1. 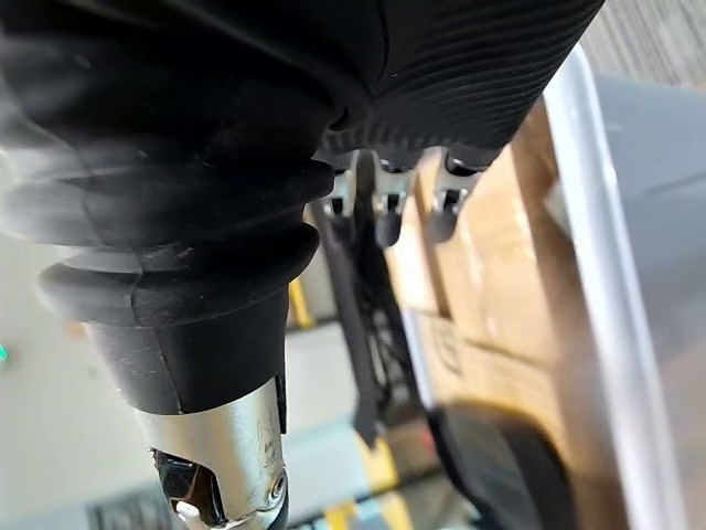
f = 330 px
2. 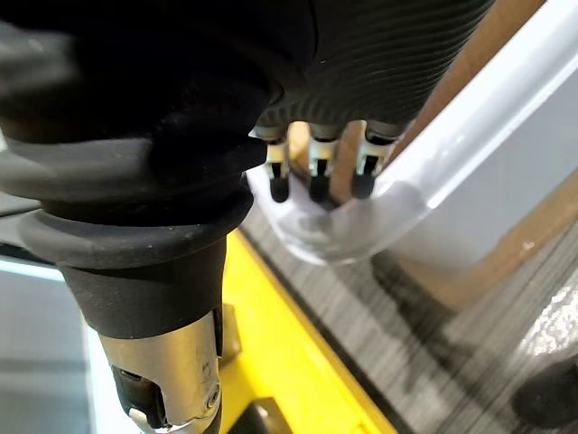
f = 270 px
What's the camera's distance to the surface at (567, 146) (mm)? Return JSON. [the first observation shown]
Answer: {"value_mm": 250}
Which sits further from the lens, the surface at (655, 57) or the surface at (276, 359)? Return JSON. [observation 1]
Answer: {"value": "surface at (655, 57)"}
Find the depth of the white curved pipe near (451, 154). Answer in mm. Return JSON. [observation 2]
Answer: {"value_mm": 128}
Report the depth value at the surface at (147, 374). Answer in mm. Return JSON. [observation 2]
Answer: {"value_mm": 66}
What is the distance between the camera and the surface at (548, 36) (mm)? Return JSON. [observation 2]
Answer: {"value_mm": 111}
